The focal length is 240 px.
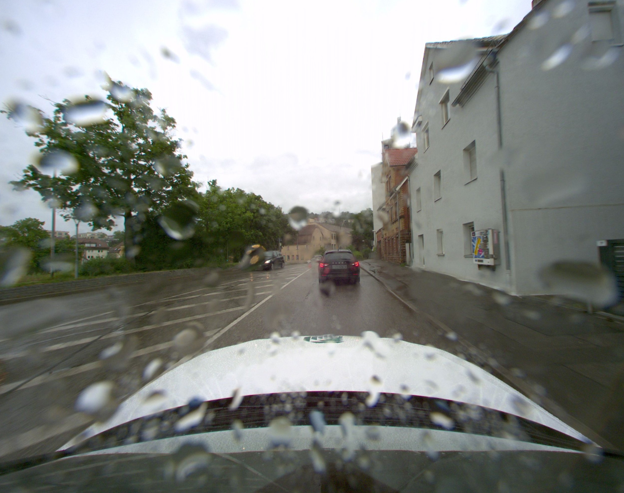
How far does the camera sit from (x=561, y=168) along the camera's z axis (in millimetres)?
6120

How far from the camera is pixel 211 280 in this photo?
1246 centimetres

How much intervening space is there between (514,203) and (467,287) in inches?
108

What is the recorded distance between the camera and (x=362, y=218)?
249 ft

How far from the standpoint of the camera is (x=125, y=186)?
1332cm

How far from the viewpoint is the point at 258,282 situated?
11.2 metres

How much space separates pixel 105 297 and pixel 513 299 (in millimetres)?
12285

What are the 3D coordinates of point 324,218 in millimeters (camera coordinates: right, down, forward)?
(2374, -5189, 44690)

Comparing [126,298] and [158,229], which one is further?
[158,229]

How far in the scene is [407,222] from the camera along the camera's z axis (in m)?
18.3

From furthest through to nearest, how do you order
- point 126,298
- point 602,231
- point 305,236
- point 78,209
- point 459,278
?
point 305,236, point 78,209, point 459,278, point 126,298, point 602,231

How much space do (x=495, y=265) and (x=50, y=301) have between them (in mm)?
13330

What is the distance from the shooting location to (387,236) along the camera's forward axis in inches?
951

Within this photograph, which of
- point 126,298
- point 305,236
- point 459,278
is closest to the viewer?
point 126,298

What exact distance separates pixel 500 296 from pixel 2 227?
80.1 m

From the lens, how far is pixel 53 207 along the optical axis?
13.3 metres

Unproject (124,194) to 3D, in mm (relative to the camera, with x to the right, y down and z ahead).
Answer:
(-10749, -2943, 14227)

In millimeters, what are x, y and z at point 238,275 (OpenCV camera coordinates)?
(-4594, 1781, 15391)

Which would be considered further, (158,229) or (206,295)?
(158,229)

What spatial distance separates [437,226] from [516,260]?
5037 mm

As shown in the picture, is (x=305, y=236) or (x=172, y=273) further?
(x=305, y=236)

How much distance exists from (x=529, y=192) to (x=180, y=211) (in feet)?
63.7

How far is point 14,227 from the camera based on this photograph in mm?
51495
